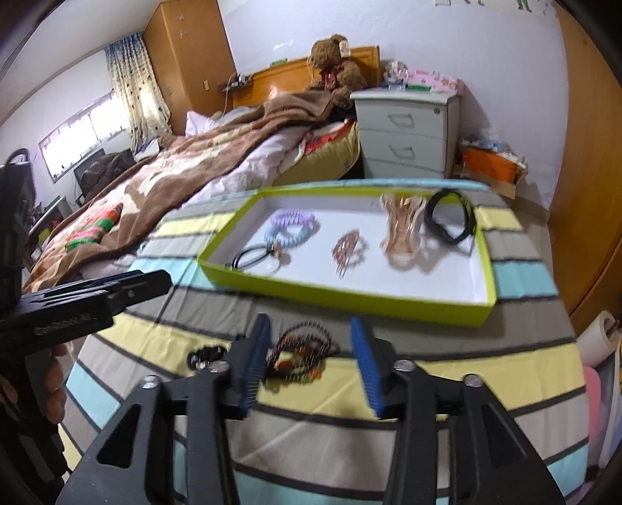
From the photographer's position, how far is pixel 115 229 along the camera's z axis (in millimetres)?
614

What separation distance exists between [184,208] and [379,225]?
0.38 metres

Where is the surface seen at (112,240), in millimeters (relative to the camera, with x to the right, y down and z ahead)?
(-595, -62, 541)

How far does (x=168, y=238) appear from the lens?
35.5 cm

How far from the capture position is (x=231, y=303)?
228 millimetres

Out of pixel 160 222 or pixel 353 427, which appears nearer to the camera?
pixel 353 427

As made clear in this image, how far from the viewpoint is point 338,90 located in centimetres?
86.5

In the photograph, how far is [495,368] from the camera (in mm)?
127

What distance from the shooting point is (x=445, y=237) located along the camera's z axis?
0.22m

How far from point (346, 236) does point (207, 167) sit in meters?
0.77

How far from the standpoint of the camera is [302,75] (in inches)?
49.69

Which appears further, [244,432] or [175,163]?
[175,163]

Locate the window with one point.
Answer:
(84, 132)

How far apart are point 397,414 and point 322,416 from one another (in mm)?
95

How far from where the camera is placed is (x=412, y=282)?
0.20m

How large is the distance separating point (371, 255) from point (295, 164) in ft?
2.21

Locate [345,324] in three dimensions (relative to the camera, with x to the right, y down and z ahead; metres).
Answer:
(0.029, 0.052, 0.189)

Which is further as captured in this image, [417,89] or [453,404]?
[417,89]
